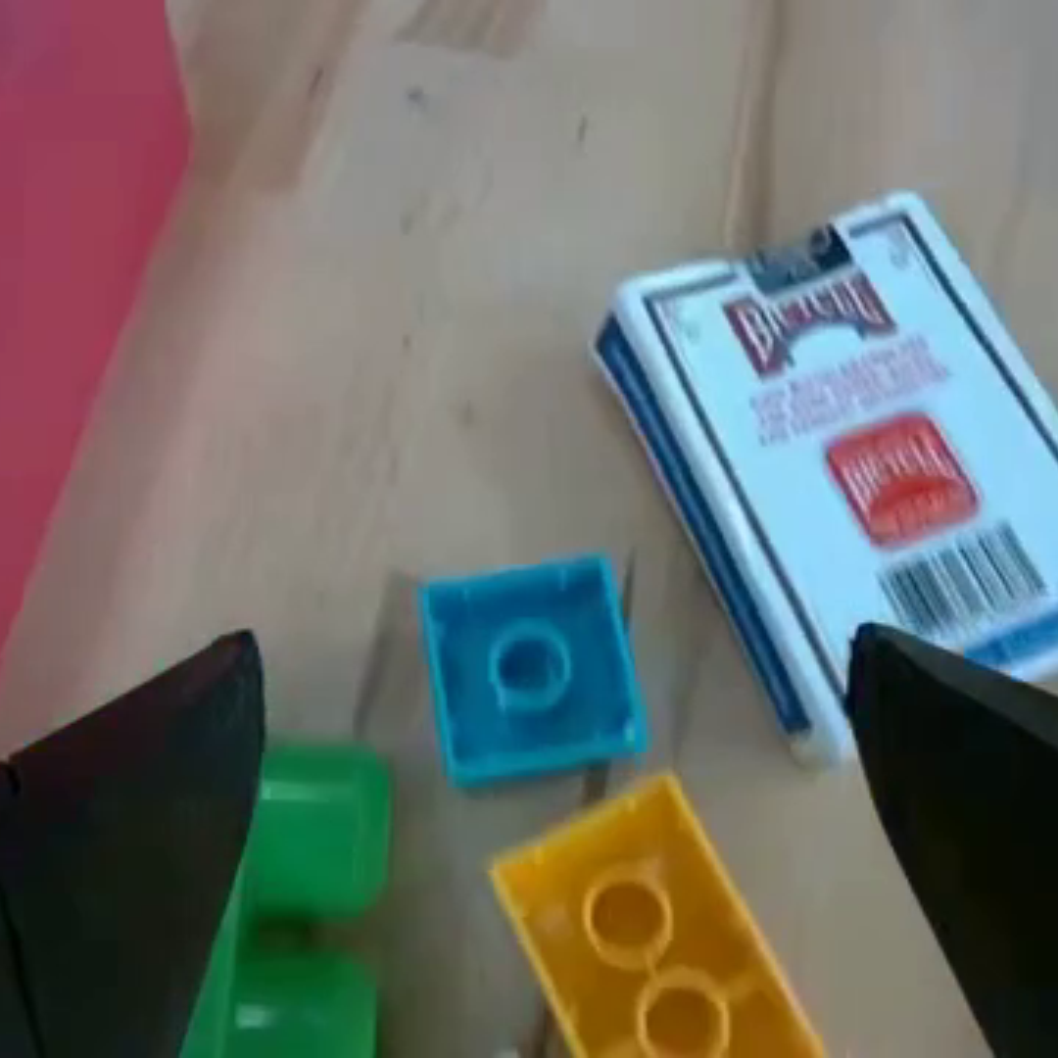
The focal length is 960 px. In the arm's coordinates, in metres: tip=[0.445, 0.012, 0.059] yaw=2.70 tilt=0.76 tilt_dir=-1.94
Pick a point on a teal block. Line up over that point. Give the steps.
Teal block: at (530, 674)
Where the gripper would land: (576, 753)
Offset right in the image ≈ -0.007 m
Offset up in the image ≈ 0.012 m
Image right, in the arm's axes = (cos(yaw), sin(yaw)) = (cos(2.70), sin(2.70)) = (-0.904, 0.427)
Image up, in the arm's axes = (-sin(yaw), cos(yaw)) = (-0.427, -0.904)
Move = offset right × image right + offset up × image up = -0.007 × (-0.904, 0.427) + 0.012 × (-0.427, -0.904) = (0.001, -0.014) m
Target = tip + move = (0.445, 0.012) + (0.001, -0.014) = (0.446, -0.002) m
Length of the move = √(0.001² + (-0.014)²) = 0.014 m
Lined up before the move (within 0.02 m)? 0.014 < 0.02, so yes
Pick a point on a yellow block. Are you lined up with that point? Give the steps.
Yellow block: at (648, 927)
Where the gripper would land: (576, 753)
Offset right in the image ≈ 0.009 m
Offset up in the image ≈ -0.024 m
Image right, in the arm's axes = (cos(yaw), sin(yaw)) = (cos(2.70), sin(2.70)) = (-0.904, 0.427)
Image up, in the arm's axes = (-sin(yaw), cos(yaw)) = (-0.427, -0.904)
Move = offset right × image right + offset up × image up = 0.009 × (-0.904, 0.427) + (-0.024) × (-0.427, -0.904) = (0.002, 0.026) m
Target = tip + move = (0.445, 0.012) + (0.002, 0.026) = (0.447, 0.038) m
Length of the move = √(0.002² + 0.026²) = 0.026 m
Lined up (within 0.02 m)? 0.026 ≥ 0.02, so no
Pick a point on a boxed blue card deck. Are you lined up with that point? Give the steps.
Boxed blue card deck: at (891, 468)
Where the gripper would land: (576, 753)
Offset right in the image ≈ 0.056 m
Offset up in the image ≈ 0.048 m
Image right, in the arm's axes = (cos(yaw), sin(yaw)) = (cos(2.70), sin(2.70)) = (-0.904, 0.427)
Image up, in the arm's axes = (-sin(yaw), cos(yaw)) = (-0.427, -0.904)
Move = offset right × image right + offset up × image up = 0.056 × (-0.904, 0.427) + 0.048 × (-0.427, -0.904) = (-0.071, -0.019) m
Target = tip + move = (0.445, 0.012) + (-0.071, -0.019) = (0.374, -0.007) m
Length of the move = √((-0.071)² + (-0.019)²) = 0.073 m
Lined up (within 0.02 m)? 0.073 ≥ 0.02, so no
